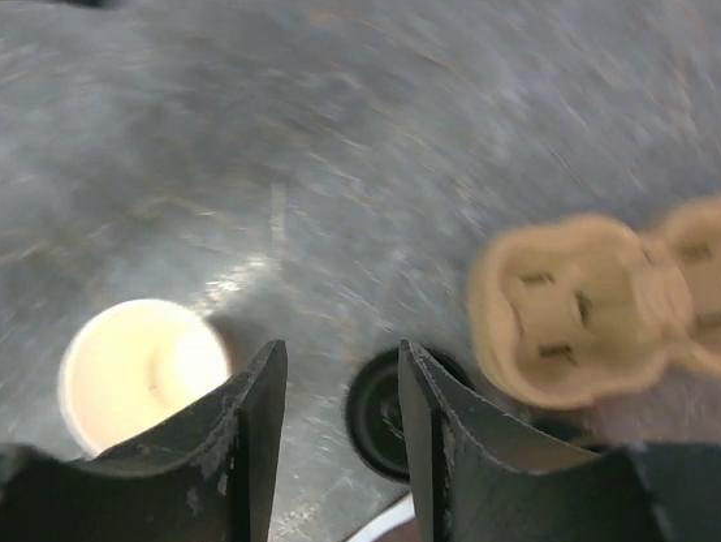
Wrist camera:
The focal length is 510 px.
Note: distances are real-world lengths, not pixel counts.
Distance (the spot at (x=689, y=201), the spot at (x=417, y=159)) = 8.0 in
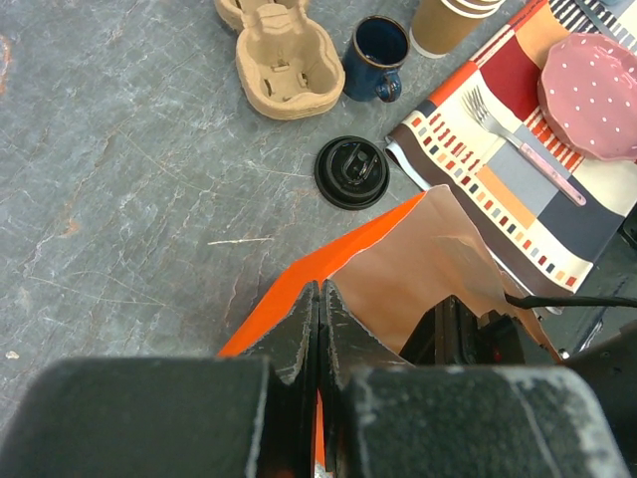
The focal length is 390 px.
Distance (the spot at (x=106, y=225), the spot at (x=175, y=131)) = 4.9 in
